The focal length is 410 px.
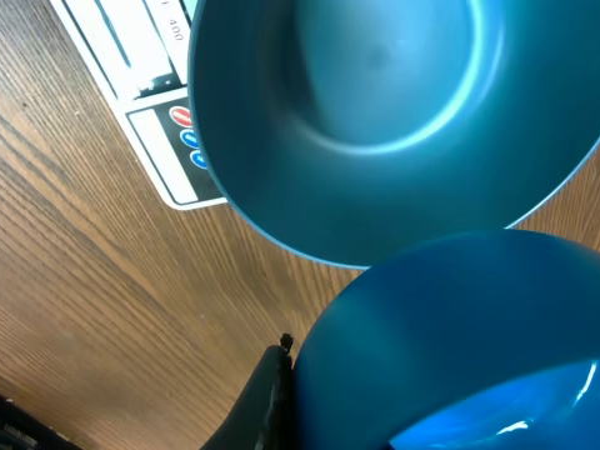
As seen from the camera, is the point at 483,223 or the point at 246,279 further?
the point at 246,279

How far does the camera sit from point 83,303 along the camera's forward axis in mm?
336

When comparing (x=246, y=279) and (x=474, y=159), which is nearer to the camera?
(x=474, y=159)

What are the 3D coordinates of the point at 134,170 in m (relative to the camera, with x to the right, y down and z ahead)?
(-0.108, -0.036, 0.267)

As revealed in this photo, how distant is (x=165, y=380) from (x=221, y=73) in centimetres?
35.3

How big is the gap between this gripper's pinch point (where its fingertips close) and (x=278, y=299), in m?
0.27

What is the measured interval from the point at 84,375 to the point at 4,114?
26.8 cm

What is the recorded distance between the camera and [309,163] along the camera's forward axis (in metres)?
0.22

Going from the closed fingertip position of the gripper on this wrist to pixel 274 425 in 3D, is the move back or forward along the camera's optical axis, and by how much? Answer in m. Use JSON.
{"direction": "back", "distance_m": 0.034}

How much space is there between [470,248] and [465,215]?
0.13 meters

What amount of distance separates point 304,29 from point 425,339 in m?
0.17

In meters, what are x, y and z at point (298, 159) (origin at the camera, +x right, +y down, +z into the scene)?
(-0.001, -0.034, 0.213)

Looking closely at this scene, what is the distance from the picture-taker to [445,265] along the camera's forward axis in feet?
0.26

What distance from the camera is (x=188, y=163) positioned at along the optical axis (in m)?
0.25

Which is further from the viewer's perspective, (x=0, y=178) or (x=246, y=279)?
(x=246, y=279)

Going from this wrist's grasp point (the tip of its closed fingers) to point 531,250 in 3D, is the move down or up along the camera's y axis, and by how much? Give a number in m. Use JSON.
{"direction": "up", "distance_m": 0.029}

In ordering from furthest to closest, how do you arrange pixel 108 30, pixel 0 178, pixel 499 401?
1. pixel 0 178
2. pixel 108 30
3. pixel 499 401

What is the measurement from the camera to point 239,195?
0.17 m

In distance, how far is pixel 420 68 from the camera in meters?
0.21

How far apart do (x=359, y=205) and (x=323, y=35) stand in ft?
0.28

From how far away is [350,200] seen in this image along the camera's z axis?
0.22 meters

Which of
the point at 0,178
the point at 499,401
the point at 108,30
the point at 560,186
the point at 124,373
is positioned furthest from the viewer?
the point at 124,373

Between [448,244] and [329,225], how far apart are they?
12.0 centimetres

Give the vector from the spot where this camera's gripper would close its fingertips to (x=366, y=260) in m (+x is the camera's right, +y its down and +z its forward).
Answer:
(0.031, -0.017, 0.101)

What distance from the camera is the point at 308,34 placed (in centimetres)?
19.4

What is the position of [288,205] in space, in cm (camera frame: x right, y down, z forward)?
(-0.6, -0.9, 19.7)

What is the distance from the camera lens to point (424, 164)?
0.22 metres
